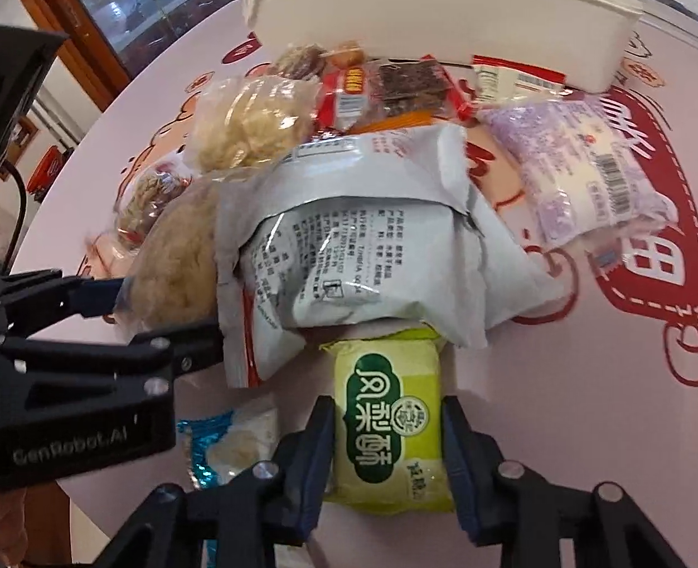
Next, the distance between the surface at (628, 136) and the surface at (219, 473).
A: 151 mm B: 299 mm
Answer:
B
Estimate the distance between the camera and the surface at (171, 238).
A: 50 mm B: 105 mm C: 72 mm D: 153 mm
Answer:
D
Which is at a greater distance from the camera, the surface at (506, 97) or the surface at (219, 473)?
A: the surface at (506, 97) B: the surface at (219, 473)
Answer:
A
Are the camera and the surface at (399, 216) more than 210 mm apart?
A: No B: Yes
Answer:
A
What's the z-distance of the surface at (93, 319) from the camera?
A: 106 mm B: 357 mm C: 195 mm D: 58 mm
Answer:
C
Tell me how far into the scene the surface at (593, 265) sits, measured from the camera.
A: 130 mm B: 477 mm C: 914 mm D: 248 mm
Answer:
A
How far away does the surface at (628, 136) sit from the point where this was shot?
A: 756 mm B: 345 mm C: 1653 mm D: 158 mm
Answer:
D
